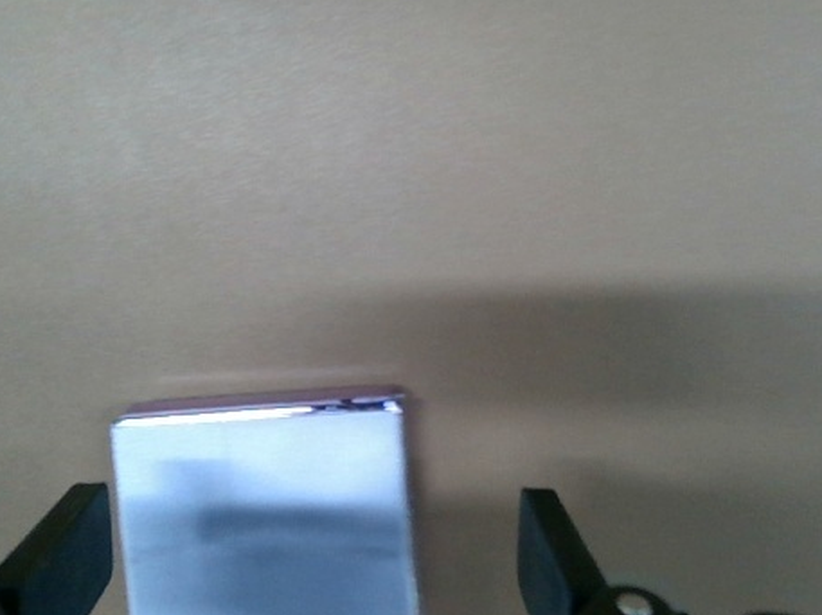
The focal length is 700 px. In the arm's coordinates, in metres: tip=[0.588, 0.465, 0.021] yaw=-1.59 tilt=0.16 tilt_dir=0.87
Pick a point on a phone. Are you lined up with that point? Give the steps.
Phone: pixel (265, 502)
Where the gripper would land: (337, 473)
Gap right in the image ≈ -0.020 m
Gap up in the image ≈ -0.008 m
Image right, in the arm's axes = (cos(yaw), sin(yaw)) = (cos(-1.59), sin(-1.59)) = (-0.019, -1.000)
Image up, in the arm's axes = (-sin(yaw), cos(yaw)) = (1.000, -0.019)
Move = gap right × image right + gap up × image up = -0.020 × (-0.019, -1.000) + (-0.008) × (1.000, -0.019) = (-0.008, 0.020) m
Goal = tip + move = (0.588, 0.465) + (-0.008, 0.020) = (0.580, 0.485) m
Length of the move = √((-0.008)² + 0.020²) = 0.022 m
Lined up (within 0.02 m)? 0.022 ≥ 0.02, so no
